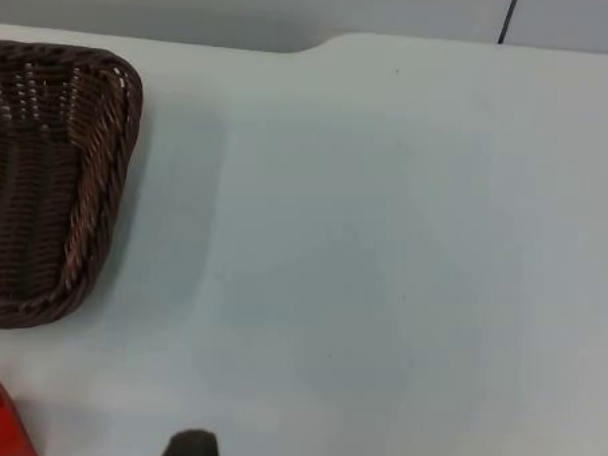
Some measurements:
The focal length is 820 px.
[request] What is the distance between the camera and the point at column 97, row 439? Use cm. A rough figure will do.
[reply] roughly 45 centimetres
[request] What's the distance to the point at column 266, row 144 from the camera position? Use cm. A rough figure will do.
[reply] roughly 57 centimetres
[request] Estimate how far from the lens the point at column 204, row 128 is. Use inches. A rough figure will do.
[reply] roughly 23 inches
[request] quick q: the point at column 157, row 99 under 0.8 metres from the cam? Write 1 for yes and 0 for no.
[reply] 1
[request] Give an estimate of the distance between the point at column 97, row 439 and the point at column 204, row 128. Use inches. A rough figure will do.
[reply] roughly 9 inches
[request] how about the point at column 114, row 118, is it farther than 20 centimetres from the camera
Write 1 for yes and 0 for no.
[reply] 1
